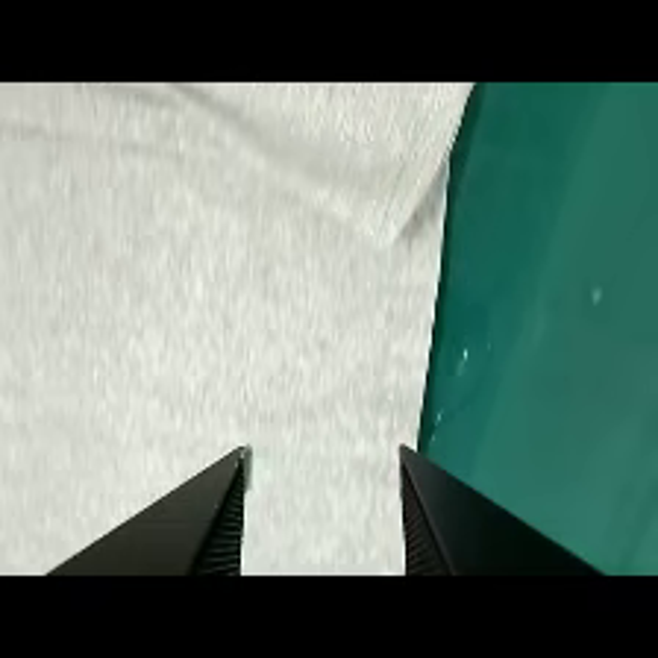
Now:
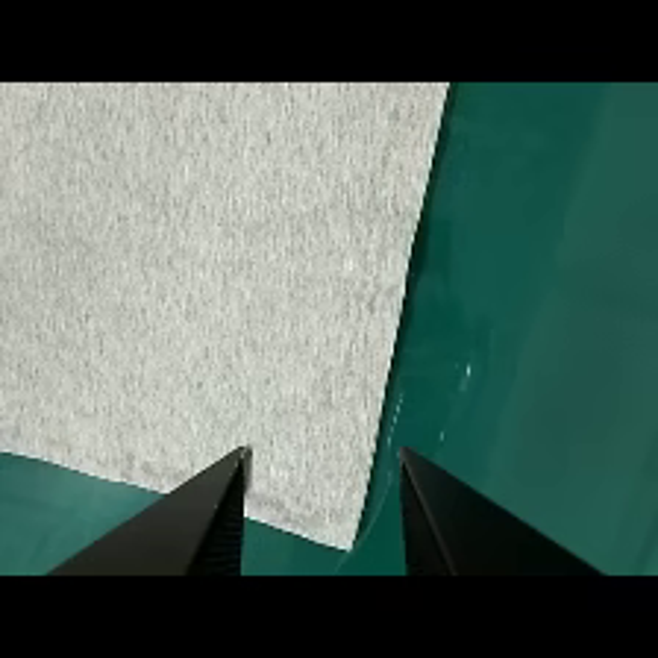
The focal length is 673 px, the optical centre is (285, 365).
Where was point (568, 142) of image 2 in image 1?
[491, 408]
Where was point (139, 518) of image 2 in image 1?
on the gripper
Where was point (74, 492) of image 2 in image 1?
out of view
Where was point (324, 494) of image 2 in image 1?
out of view
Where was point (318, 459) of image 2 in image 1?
out of view
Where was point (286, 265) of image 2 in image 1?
hidden
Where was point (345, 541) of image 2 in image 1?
out of view
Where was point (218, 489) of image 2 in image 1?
on the gripper
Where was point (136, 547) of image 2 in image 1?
on the gripper
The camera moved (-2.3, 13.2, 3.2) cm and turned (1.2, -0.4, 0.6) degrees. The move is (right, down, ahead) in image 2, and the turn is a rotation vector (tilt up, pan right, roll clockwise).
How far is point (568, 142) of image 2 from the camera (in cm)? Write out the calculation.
Match in image 1: (491, 408)
Lens distortion: small
Without the rotation = (491, 408) rotated by (-1.2, 0.4, -0.6) degrees = (497, 420)
Disparity in y = 420 − 142 = 278 px
Pixels from centre = 420 − 365 = 55 px
Depth = (focal length × move down − pixels from centre × move ahead) / disparity = (673 × 13.2 − 55 × 3.2) / 278 = (8883.6 − 176) / 278 = 8707.6 / 278 = 31.3 cm
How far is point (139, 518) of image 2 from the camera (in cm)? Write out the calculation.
Match in image 1: it moves with the camera, so can't triangulate
Depth by eye ≈ 12.3 cm
